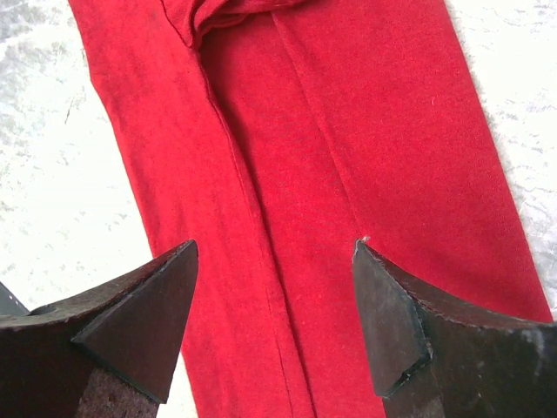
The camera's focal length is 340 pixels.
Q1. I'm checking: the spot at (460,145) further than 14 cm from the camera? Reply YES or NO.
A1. YES

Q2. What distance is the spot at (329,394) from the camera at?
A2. It's about 26 cm away.

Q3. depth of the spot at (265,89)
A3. 24 cm or so.

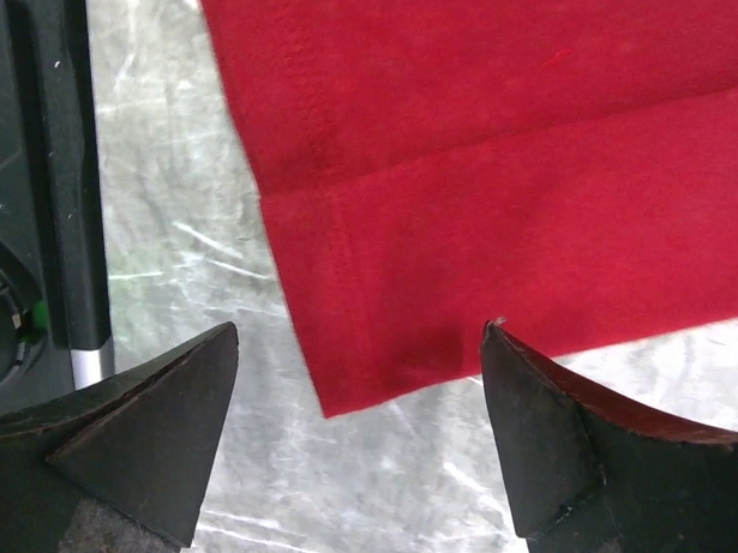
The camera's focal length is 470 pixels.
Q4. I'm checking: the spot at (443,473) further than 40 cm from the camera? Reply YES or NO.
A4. NO

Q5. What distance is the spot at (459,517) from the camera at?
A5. It's about 22 cm away.

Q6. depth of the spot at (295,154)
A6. 14 cm or so.

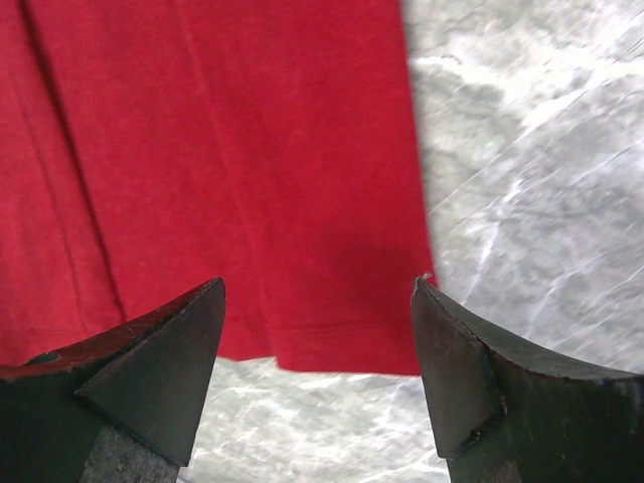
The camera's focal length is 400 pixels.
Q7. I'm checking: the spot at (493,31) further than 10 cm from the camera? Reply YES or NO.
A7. YES

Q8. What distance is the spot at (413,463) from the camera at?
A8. It's about 23 cm away.

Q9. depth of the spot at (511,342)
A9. 9 cm or so.

